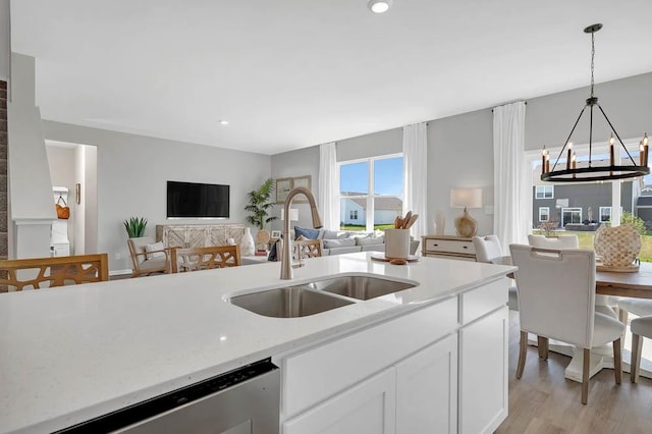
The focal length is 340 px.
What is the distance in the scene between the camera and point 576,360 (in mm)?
2504

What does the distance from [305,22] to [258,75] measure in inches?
45.7

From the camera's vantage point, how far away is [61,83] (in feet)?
12.8

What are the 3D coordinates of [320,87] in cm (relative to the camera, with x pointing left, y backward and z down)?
(6, -399, -150)

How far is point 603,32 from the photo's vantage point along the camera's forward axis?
277cm

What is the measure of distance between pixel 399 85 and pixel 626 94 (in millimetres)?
2399

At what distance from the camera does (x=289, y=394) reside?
77 cm

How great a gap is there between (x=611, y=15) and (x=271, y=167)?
6.80 meters

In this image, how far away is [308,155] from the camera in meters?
7.54

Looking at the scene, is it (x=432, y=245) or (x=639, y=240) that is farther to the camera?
(x=432, y=245)

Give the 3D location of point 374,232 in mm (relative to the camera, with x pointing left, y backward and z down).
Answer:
(-896, -6383, 292)

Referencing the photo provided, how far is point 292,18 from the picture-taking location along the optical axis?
2.61 meters

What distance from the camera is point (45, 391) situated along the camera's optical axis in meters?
0.53

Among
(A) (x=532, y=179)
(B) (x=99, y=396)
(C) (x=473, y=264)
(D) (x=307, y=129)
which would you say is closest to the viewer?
(B) (x=99, y=396)

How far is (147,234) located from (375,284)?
5987 mm

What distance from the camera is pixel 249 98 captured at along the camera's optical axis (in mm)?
4395

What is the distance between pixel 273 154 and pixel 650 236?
22.5 feet

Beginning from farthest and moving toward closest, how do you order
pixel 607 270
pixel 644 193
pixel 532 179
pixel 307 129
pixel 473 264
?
pixel 307 129 → pixel 532 179 → pixel 644 193 → pixel 607 270 → pixel 473 264

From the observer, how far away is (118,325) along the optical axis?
0.85 meters

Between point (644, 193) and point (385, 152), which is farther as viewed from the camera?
point (385, 152)

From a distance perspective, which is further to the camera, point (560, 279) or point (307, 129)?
point (307, 129)

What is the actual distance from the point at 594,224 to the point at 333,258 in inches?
144

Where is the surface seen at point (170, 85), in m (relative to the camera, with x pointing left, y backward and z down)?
(1.78, -3.95, -1.51)
